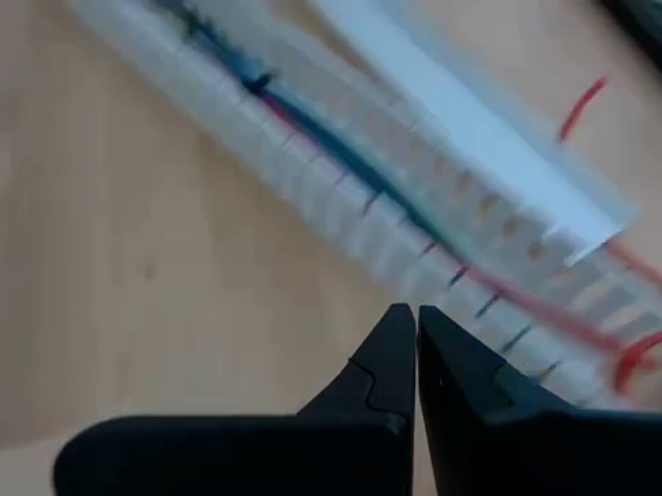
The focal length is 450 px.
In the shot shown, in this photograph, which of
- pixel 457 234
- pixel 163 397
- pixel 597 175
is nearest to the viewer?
pixel 163 397

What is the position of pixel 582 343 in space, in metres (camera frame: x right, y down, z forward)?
(0.116, 0.044, 0.196)

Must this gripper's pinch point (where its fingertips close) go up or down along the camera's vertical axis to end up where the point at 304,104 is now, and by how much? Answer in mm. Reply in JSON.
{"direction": "up", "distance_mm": 99}

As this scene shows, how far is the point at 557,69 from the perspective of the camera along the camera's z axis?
0.30 meters

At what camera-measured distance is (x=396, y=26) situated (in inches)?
11.76

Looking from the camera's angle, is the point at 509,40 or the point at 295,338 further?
the point at 509,40

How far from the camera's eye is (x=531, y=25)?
1.033 ft

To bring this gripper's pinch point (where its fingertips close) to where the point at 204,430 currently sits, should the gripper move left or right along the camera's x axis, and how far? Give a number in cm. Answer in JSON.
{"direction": "left", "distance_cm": 2.9}

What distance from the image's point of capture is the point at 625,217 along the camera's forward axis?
0.788 ft

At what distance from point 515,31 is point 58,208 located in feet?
1.01

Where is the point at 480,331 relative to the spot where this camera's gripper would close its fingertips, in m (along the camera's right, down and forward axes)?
(0.037, 0.013, 0.057)

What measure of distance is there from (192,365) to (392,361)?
135 millimetres

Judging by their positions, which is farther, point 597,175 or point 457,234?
point 597,175

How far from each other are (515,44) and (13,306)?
328mm

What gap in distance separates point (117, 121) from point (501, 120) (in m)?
0.22

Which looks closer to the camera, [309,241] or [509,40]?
[309,241]

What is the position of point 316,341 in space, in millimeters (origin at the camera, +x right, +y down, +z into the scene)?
(-6, 40, 195)

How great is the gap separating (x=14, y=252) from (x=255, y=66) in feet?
0.50

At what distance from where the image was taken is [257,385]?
18.4 centimetres

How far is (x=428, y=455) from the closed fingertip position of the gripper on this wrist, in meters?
0.09

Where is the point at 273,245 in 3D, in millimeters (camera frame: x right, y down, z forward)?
(-27, -1, 220)

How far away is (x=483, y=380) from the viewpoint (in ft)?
0.22

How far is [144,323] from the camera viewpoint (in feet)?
0.64

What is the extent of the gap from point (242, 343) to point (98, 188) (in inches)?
4.33

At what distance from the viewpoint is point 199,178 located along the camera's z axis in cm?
23.6

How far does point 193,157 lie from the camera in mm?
242

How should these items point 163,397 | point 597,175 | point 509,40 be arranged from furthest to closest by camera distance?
point 509,40 → point 597,175 → point 163,397
